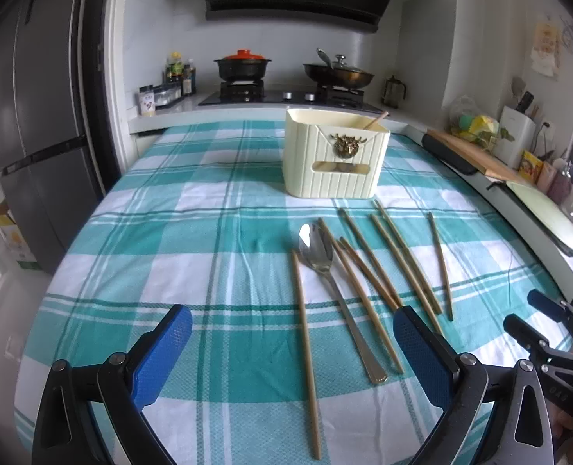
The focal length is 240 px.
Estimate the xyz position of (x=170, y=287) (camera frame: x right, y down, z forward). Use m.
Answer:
(-0.128, 0.060, 0.239)

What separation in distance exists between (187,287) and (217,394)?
12.2 centimetres

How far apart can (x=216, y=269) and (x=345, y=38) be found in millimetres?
1383

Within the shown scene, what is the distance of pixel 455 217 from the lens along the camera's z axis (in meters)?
0.392

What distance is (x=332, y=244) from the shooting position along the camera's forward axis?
303mm

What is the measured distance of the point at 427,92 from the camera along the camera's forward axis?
2.859 ft

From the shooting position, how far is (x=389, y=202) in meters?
0.408

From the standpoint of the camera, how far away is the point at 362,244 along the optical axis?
1.030 feet

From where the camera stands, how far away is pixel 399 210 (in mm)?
390

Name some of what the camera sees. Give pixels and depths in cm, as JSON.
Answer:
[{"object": "spoon", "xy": [324, 272], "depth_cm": 27.1}]

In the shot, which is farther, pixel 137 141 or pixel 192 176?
pixel 137 141

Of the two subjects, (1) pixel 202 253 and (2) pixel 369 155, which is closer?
(1) pixel 202 253

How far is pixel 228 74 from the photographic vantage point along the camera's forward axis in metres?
0.827

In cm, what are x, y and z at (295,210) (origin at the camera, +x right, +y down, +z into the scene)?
(1.4, -3.4, 36.6)

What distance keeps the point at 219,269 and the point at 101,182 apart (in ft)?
2.637

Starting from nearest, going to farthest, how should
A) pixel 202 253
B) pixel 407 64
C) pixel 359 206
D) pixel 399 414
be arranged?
1. pixel 399 414
2. pixel 202 253
3. pixel 359 206
4. pixel 407 64

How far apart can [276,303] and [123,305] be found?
0.171 m

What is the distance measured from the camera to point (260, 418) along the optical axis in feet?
0.477
